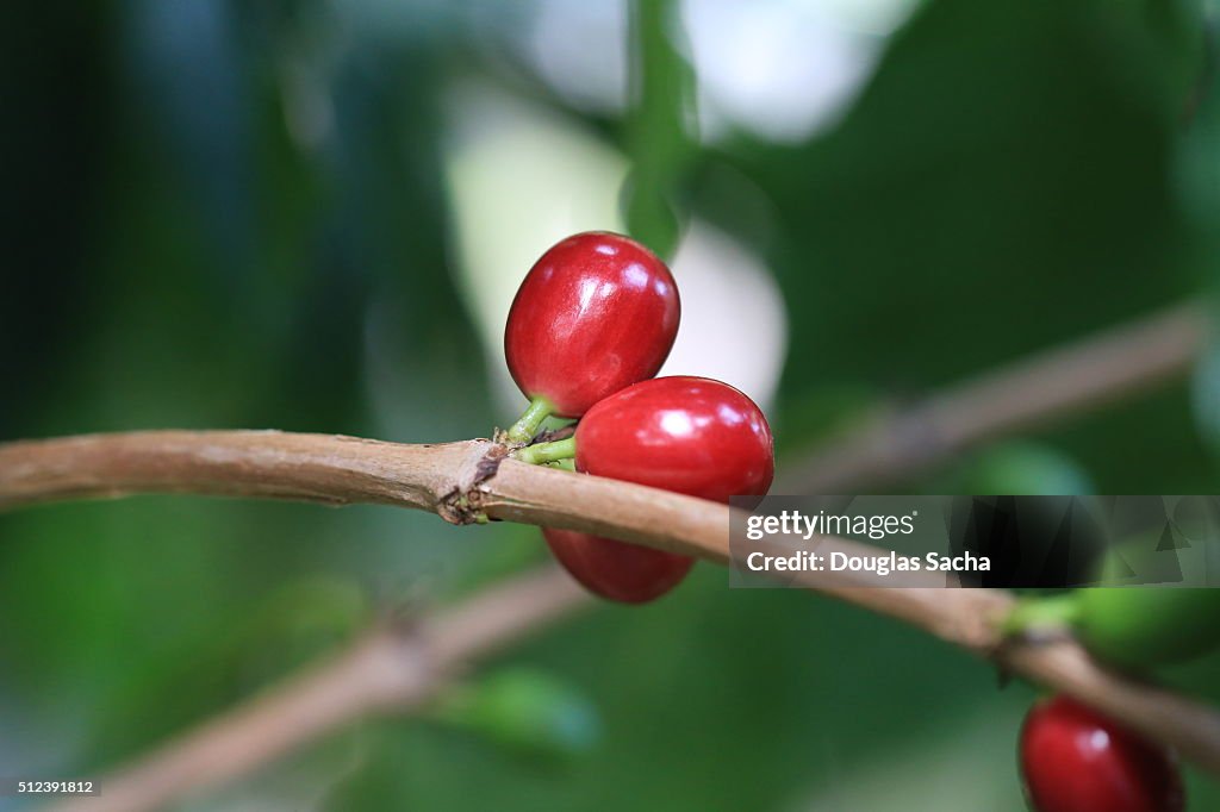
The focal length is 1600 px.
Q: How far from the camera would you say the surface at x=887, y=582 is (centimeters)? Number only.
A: 11.7
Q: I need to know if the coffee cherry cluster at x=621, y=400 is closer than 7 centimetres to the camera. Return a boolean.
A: False
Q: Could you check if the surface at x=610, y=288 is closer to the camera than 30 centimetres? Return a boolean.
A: True
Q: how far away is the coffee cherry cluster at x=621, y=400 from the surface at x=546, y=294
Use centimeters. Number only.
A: 1.2
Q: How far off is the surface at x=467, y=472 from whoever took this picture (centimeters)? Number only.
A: 11.6
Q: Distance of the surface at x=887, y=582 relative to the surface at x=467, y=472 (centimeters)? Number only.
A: 3.2
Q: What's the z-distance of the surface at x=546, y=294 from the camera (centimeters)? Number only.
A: 12.5
